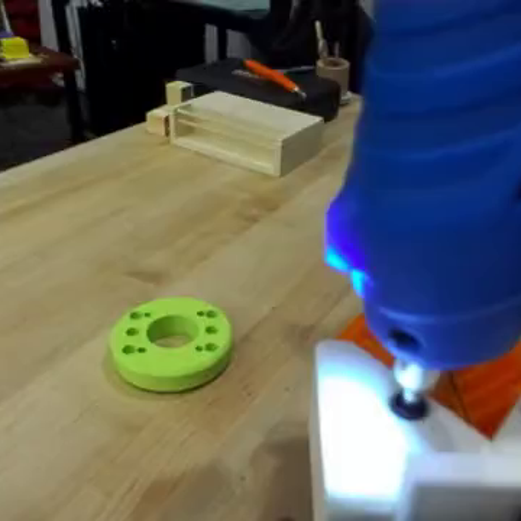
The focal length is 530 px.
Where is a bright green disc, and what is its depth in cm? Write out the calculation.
Position in the image: (171, 335)
Opposite edges: (109, 345), (230, 345)
Span in pixels = 230 − 109 = 121 px
Physical span ≈ 8.6 cm
Depth = focal length × physical span ÷ span in pixels = 530 × 8.6 ÷ 121 = 37.7 cm
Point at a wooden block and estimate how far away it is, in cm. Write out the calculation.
Position in the image: (255, 135)
Opposite edges: (171, 114), (317, 151)
Span in pixels = √((317 − 171)² + (151 − 114)²) = 151 px
Physical span ≈ 21.2 cm
Depth = focal length × physical span ÷ span in pixels = 530 × 21.2 ÷ 151 = 74.4 cm
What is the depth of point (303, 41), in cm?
165.5
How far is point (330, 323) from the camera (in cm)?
44.2
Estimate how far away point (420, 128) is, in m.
0.094
